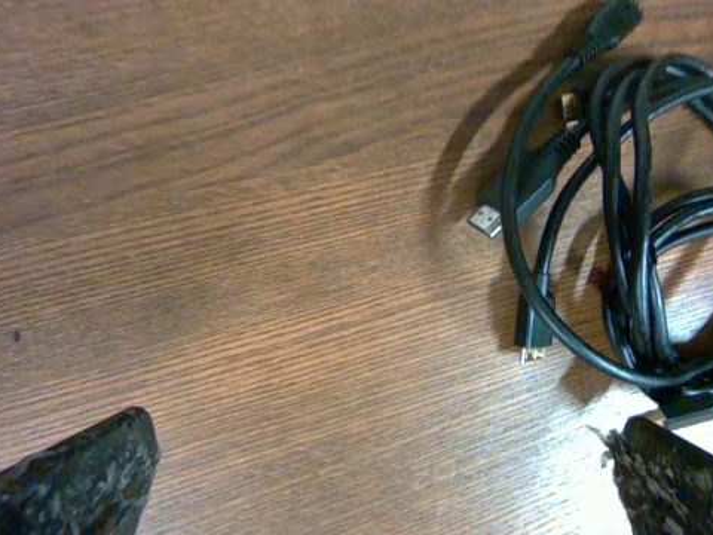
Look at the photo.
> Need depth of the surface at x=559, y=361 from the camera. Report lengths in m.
approximately 0.188m
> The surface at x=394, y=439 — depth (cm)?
approximately 18.1cm
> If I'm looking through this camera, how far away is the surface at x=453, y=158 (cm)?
approximately 18.7cm
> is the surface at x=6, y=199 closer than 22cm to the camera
yes
